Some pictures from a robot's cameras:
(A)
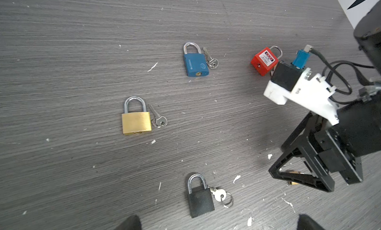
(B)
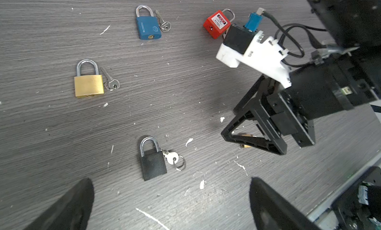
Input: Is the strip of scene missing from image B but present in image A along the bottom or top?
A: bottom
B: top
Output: B
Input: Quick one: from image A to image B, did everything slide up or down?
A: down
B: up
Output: B
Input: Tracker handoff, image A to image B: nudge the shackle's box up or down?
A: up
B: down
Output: A
